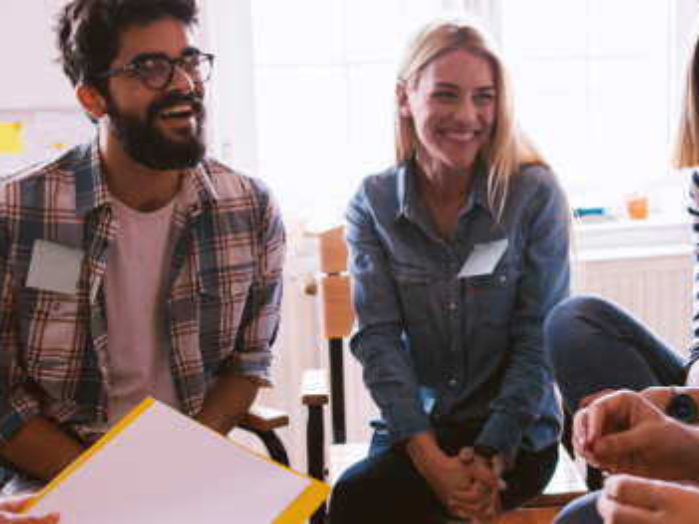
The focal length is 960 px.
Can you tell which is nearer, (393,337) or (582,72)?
(393,337)

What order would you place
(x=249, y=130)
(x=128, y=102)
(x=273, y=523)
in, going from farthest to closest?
1. (x=249, y=130)
2. (x=128, y=102)
3. (x=273, y=523)

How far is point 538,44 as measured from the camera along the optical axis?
10.7 ft

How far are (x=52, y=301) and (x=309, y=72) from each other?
163 centimetres

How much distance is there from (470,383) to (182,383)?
0.59 m

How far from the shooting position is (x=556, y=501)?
192 cm

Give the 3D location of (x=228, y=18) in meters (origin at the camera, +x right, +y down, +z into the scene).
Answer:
(-0.38, -0.75, 2.94)

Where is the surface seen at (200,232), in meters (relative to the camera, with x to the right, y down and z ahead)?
(-0.28, -0.06, 1.78)

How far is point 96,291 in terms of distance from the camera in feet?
5.58

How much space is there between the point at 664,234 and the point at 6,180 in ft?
7.34

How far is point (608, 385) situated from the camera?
174 centimetres

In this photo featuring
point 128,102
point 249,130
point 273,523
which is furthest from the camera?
point 249,130

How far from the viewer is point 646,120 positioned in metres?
3.41

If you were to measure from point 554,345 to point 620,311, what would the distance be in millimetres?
138

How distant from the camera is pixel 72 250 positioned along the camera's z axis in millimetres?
1674

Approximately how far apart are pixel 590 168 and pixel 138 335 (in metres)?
2.09

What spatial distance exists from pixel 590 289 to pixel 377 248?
47.6 inches

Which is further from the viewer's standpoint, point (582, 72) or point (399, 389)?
point (582, 72)

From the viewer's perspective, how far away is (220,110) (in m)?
2.91

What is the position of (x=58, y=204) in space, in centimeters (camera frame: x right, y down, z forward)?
(-51, -10, 167)

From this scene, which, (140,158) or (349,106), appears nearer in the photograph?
(140,158)

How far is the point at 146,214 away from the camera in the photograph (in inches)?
69.5

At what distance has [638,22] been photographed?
3.33m
